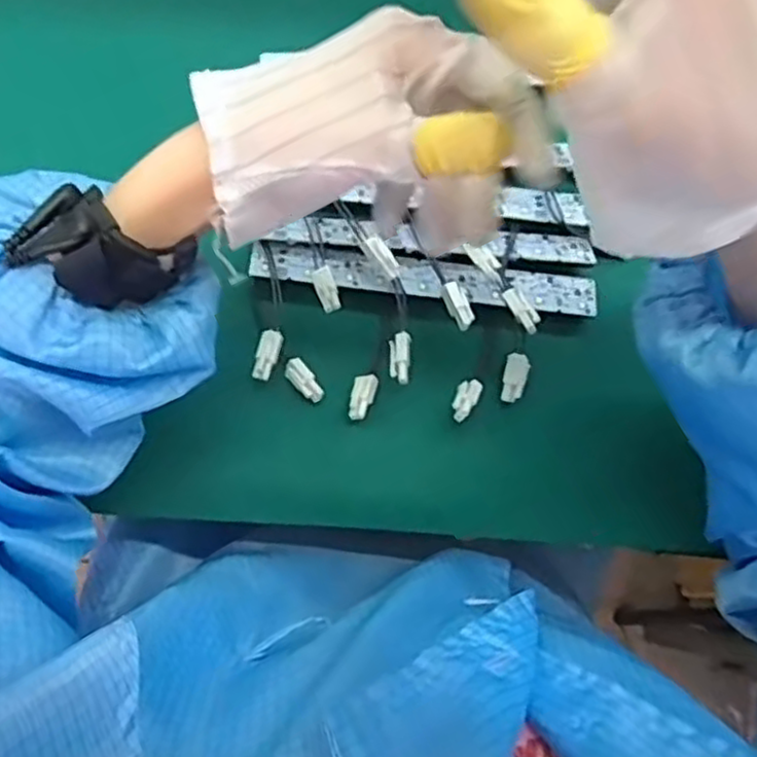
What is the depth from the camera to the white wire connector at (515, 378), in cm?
39.3
